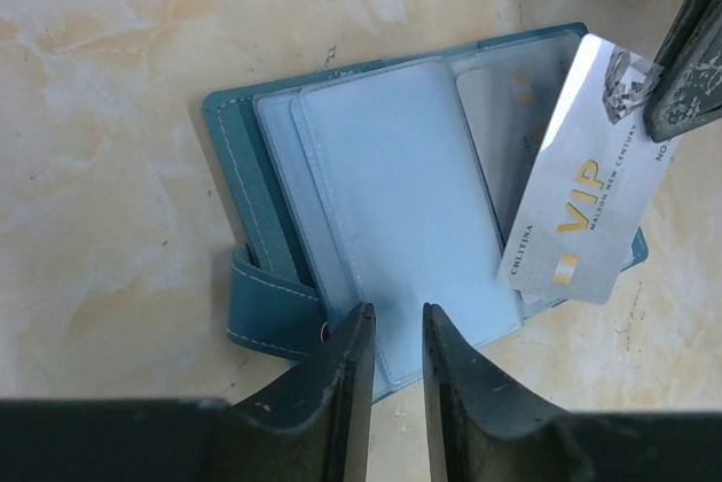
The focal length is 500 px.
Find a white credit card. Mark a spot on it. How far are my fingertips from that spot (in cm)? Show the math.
Where the fingertips would meet: at (396, 317), depth ≈ 14.9 cm
White credit card: at (599, 166), depth ≈ 17.2 cm
Forward = object depth − fingertip depth = 17.2 − 14.9 = 2.3 cm
Right of the fingertips ≈ 7.1 cm
Down from the fingertips ≈ -4.9 cm
Straight-line distance = √(forward² + right² + down²) = √(2.3² + 7.1² + (-4.9)²) = 8.9 cm
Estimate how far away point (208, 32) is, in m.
0.140
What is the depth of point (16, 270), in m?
0.120
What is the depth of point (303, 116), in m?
0.141
